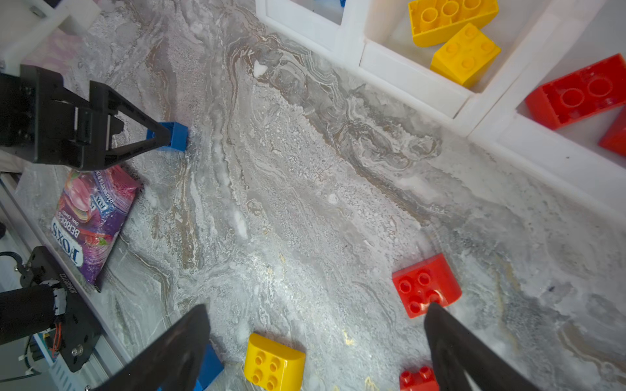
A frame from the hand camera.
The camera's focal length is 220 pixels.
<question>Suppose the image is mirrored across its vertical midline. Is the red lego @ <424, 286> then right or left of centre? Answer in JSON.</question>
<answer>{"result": "left"}</answer>
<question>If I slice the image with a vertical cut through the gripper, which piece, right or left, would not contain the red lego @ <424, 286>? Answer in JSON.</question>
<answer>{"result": "left"}</answer>
